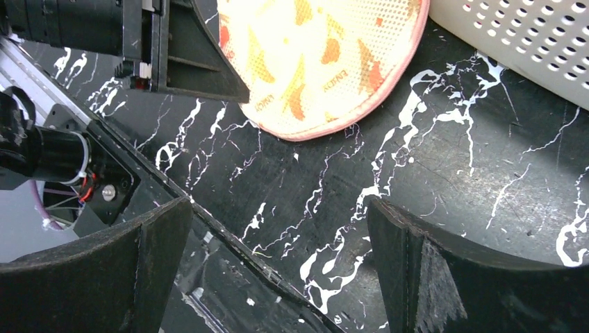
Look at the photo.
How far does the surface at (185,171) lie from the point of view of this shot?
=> 321 mm
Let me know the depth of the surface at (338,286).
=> 247 mm
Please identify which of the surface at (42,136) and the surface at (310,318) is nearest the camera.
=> The surface at (310,318)
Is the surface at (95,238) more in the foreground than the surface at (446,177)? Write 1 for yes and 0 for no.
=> 1
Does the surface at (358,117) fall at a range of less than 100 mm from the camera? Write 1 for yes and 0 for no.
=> 0
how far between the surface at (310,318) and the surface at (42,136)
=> 334 mm
